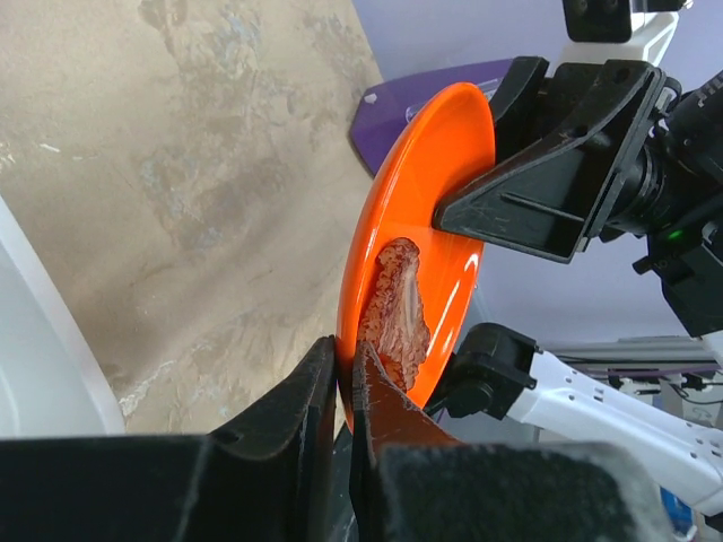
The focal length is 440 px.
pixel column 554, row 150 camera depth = 203 mm.
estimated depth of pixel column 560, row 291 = 710 mm.
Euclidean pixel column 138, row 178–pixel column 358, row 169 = 267 mm.
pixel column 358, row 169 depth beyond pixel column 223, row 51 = 150 mm.
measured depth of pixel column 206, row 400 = 310 mm.
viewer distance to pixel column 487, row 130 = 201 mm.
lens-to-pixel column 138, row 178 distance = 285 mm.
